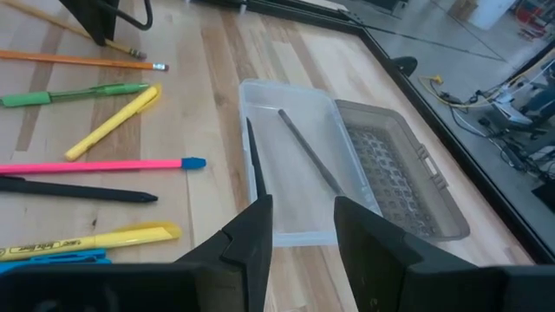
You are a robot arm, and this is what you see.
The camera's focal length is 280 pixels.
what's the real distance the spot at pixel [451, 216] to the box at [295, 187]
Round it.

20 centimeters

Let me know the depth of the box at [295, 187]. Round it.

32 centimeters

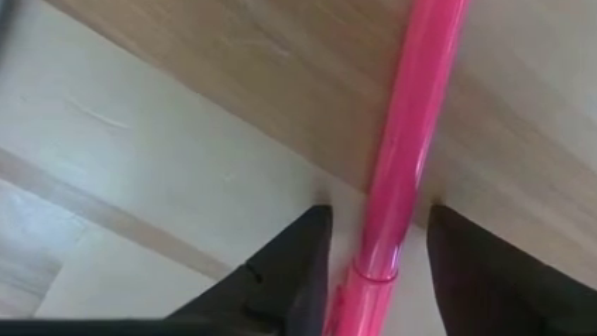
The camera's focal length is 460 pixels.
what's the real distance the spot at pixel [261, 62] to the pink marker at [411, 115]
Round it.

3 centimeters

Let me know the depth of the spot at pixel [362, 67]. Round it.

8 centimeters

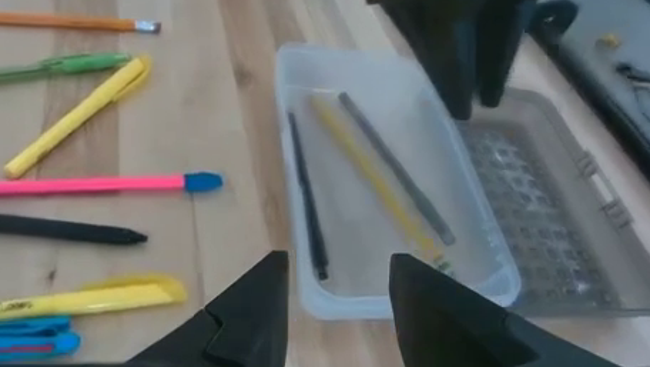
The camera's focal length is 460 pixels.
what's the real distance the orange pencil at [13, 17] to the grey pencil at [395, 169]
Round it.

31 centimeters

Let me know the depth of the orange pencil at [13, 17]. Round it.

33 centimeters

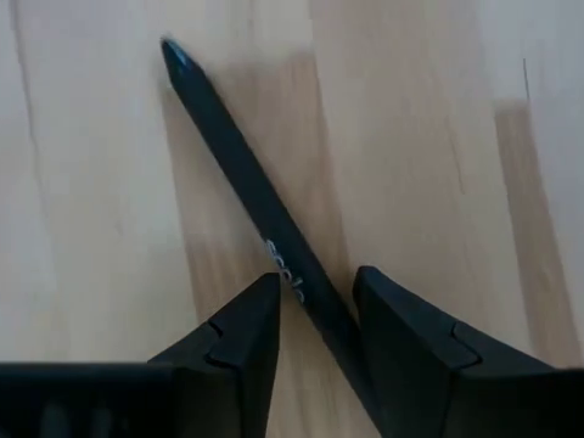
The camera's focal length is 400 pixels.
what's the real distance the black pen at [247, 164] to the spot at pixel [571, 192]
Round it.

6 centimeters

Let me know the depth of the spot at pixel [490, 251]. Round it.

8 centimeters

